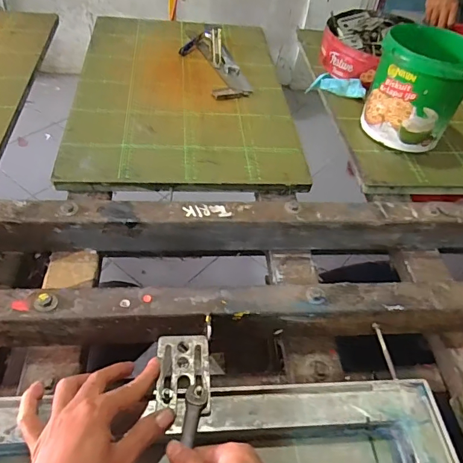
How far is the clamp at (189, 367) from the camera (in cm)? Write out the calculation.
Opposite edges: (176, 336), (176, 412)
Actual span ≈ 7.5 cm
Apparent span = 412 - 336 = 76 px
Focal length ≈ 430 px
Distance from the camera = focal length × actual span / apparent span = 430 × 7.5 / 76 = 42.4 cm
